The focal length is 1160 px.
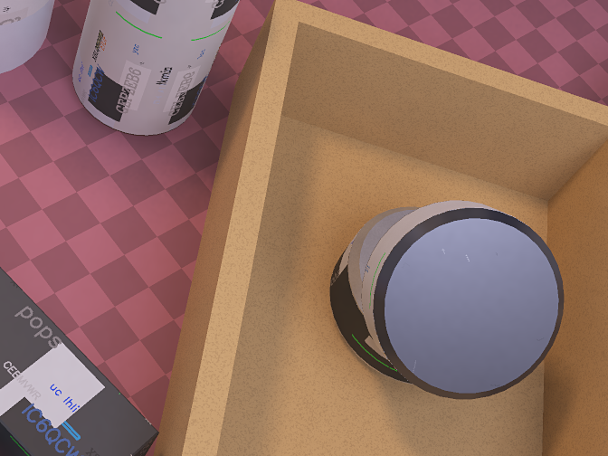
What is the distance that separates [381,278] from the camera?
49.9cm

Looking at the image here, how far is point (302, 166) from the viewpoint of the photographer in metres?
0.615

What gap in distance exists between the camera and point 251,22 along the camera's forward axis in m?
0.658

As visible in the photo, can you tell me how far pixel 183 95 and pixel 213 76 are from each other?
6.3 cm

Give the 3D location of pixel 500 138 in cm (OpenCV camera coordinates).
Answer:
(10.4, -4.7, 61.9)

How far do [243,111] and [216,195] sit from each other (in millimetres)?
43

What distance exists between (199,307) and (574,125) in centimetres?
22.5

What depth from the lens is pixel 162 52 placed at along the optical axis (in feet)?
1.749

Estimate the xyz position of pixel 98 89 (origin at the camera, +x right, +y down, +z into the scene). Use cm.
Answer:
(-10.1, -6.8, 56.8)

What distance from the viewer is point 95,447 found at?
0.463 metres

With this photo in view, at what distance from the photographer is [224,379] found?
45.7cm

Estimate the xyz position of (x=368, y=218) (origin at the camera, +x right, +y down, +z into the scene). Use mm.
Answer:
(34, -5, 612)

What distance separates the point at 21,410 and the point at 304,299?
0.539ft

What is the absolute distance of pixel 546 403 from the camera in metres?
0.585

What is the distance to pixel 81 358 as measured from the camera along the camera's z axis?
1.574 ft

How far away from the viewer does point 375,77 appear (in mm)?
592
